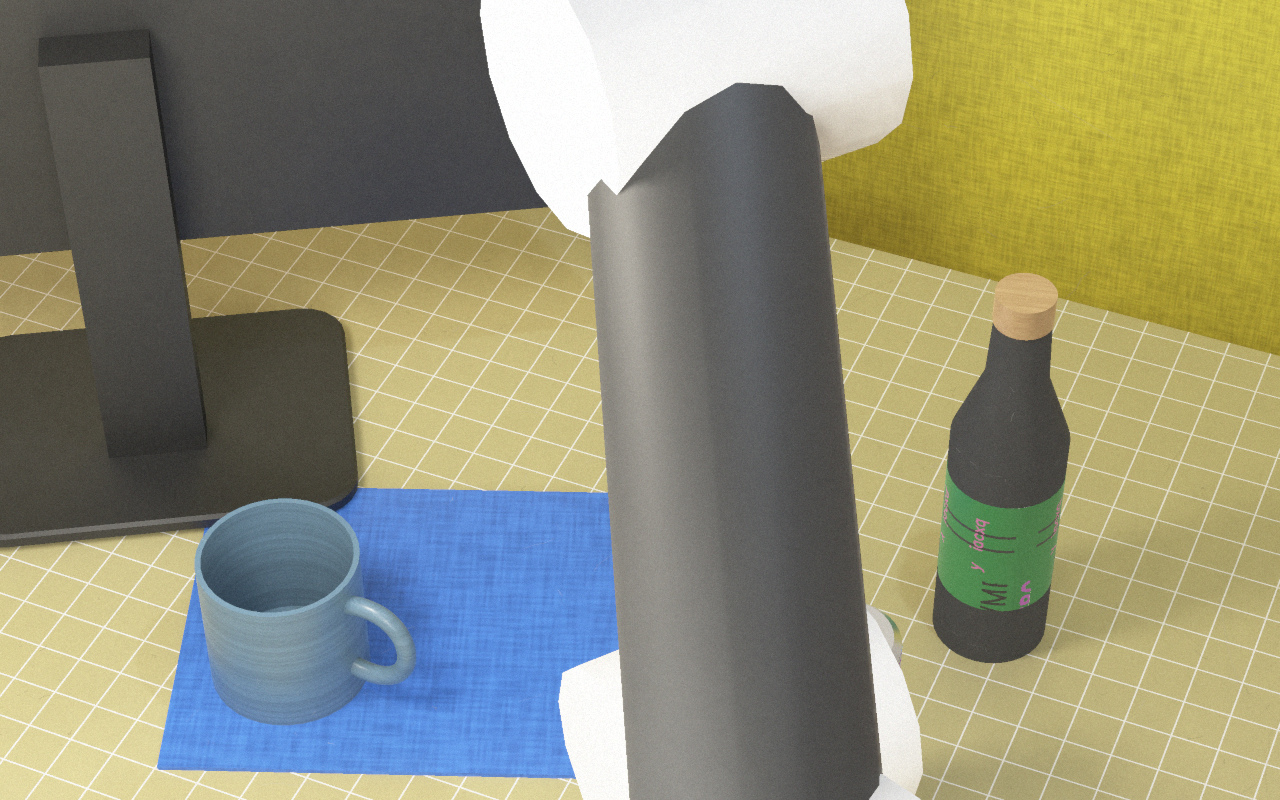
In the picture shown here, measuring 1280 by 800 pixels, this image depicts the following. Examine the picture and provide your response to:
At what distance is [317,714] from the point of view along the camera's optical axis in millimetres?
1475

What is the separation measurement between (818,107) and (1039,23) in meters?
0.737

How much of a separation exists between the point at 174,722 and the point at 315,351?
28.0 centimetres

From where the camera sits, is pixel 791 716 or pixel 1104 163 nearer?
pixel 791 716

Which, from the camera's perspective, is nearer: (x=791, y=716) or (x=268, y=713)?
(x=791, y=716)

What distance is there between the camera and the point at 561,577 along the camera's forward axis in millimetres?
1552

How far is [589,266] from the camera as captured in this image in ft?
5.732

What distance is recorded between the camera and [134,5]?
1.438 metres

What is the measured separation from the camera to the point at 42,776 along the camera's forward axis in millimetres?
1455

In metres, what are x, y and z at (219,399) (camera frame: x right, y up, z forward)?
(-0.241, 0.000, 1.642)

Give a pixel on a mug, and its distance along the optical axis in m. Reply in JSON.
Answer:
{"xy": [297, 644], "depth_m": 1.436}

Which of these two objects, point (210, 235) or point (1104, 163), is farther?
point (1104, 163)

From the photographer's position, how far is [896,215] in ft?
6.086

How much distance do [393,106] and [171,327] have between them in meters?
0.175

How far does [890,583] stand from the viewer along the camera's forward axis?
5.088ft

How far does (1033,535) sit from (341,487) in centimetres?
39.1

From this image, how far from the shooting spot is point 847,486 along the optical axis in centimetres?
96.4

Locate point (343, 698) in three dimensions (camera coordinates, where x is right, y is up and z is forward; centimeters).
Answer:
(-15.3, -15.4, 148.1)
